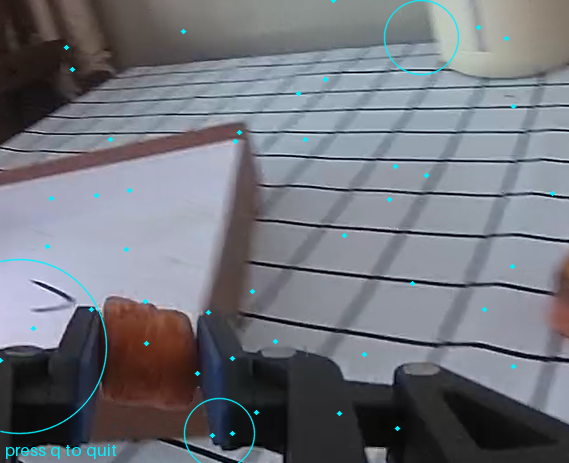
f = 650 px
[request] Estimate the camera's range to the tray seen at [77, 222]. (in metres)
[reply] 0.429 m
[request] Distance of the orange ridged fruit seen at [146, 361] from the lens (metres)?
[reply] 0.117 m
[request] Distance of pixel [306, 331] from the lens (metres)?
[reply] 0.292 m
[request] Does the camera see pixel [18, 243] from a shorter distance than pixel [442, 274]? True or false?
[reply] false
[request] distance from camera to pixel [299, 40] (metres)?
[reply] 0.711 m
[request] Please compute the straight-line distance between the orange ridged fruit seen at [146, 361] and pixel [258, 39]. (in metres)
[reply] 0.665 m
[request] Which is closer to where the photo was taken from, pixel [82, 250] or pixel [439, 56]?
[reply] pixel [82, 250]
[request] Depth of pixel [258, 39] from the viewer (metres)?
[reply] 0.736 m
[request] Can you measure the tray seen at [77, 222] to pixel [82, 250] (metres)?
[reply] 0.040 m
